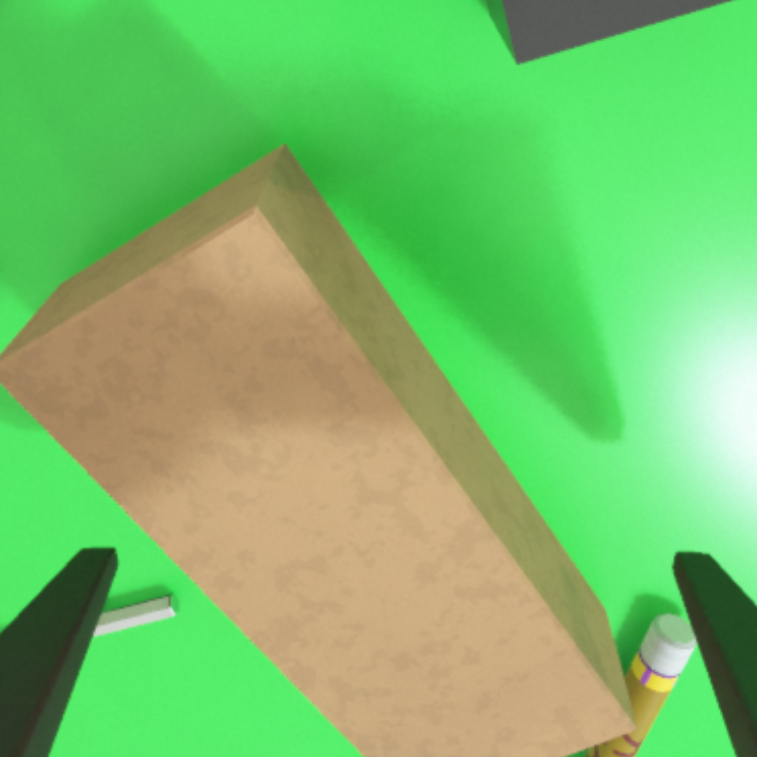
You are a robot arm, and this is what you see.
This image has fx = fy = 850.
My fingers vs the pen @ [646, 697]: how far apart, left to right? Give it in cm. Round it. 6 centimeters to the right
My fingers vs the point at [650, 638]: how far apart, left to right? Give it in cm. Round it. 6 centimeters to the right
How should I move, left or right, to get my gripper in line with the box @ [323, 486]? left
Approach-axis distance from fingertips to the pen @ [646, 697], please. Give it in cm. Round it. 1 centimeter
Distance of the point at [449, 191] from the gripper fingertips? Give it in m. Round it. 0.07 meters
